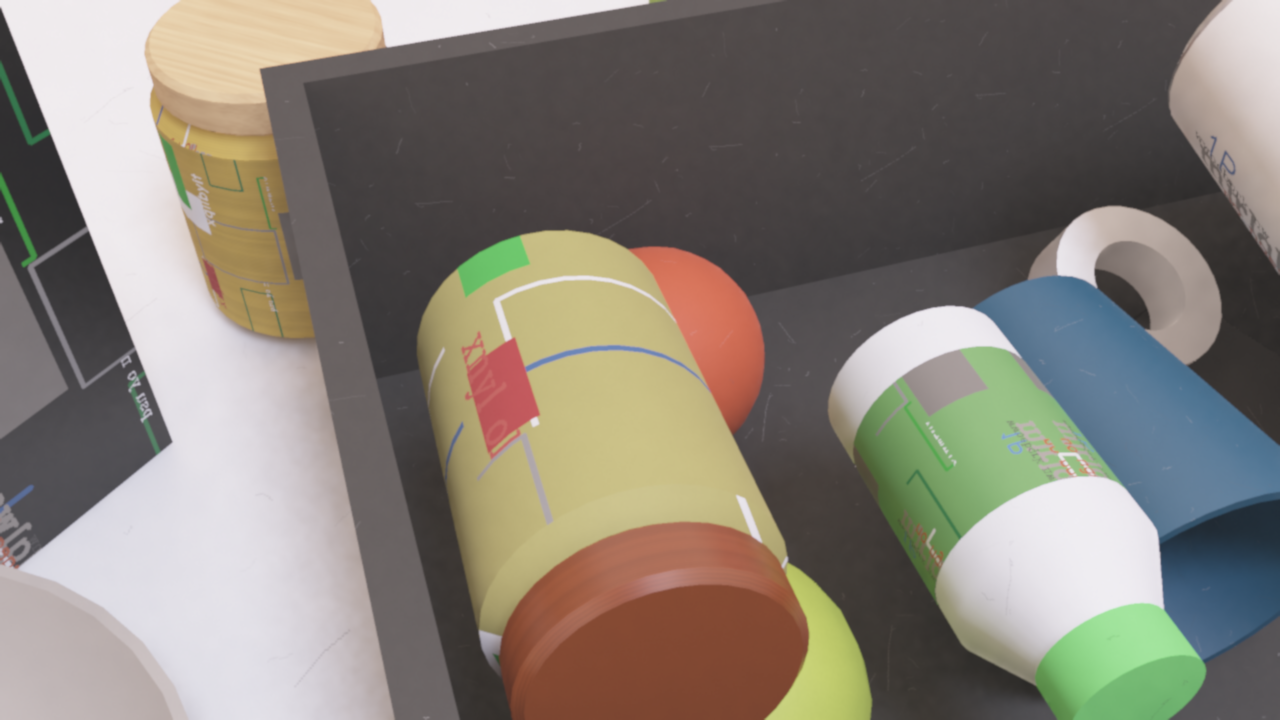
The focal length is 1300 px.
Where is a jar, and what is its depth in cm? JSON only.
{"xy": [601, 494], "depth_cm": 22.8}
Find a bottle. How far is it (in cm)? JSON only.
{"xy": [1013, 518], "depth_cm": 26.7}
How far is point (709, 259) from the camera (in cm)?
44.1
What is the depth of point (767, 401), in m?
0.43
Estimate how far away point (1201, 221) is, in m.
0.49
